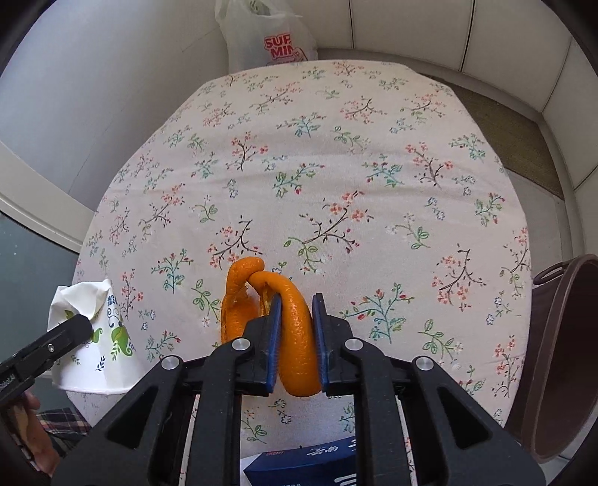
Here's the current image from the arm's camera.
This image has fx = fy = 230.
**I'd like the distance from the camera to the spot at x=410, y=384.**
Depth: 6.2 centimeters.

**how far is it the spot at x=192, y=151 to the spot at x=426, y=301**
Close to 31.5 centimeters.

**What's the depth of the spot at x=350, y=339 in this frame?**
The spot at x=350, y=339 sits about 8.2 centimeters away.

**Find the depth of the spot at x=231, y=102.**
It's about 29.3 centimeters away.

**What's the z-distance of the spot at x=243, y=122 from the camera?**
It's about 26.5 centimeters away.

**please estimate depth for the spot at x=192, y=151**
26.8 centimeters from the camera.

